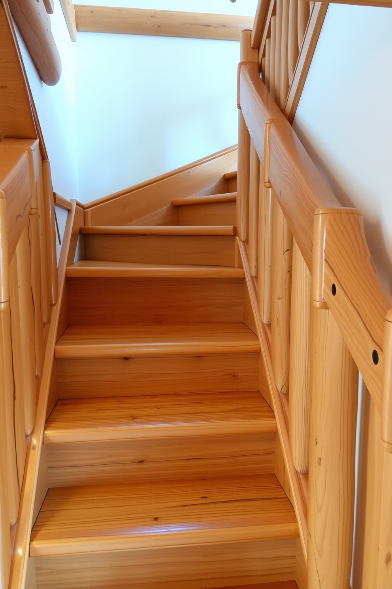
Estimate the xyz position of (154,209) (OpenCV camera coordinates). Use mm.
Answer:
(-257, -528, 2615)

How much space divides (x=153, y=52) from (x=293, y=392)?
249 centimetres

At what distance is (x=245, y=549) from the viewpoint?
1092 mm

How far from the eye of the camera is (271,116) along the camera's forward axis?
117 centimetres

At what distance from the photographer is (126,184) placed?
2711mm

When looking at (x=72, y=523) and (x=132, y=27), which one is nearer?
(x=72, y=523)

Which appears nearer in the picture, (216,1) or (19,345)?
(19,345)

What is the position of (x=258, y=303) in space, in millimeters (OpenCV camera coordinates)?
(218, 33, 1471)

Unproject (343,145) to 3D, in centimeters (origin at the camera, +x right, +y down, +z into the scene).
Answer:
(32, -32, 92)

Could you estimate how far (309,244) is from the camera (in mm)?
847

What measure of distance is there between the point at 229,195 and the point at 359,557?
1.62 metres

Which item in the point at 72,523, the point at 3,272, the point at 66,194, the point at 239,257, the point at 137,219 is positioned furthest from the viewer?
the point at 137,219

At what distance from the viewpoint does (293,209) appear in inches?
37.6

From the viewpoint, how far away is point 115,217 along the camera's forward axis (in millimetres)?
2502

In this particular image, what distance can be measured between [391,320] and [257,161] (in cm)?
106

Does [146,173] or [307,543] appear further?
[146,173]

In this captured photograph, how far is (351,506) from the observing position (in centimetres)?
87

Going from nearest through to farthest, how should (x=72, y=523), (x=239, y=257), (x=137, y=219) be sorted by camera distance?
(x=72, y=523), (x=239, y=257), (x=137, y=219)

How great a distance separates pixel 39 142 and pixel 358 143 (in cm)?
98

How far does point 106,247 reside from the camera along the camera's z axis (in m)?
2.12

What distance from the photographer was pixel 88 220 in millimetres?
2307

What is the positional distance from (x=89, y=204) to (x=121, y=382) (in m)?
1.34

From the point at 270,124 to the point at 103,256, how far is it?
48.2 inches
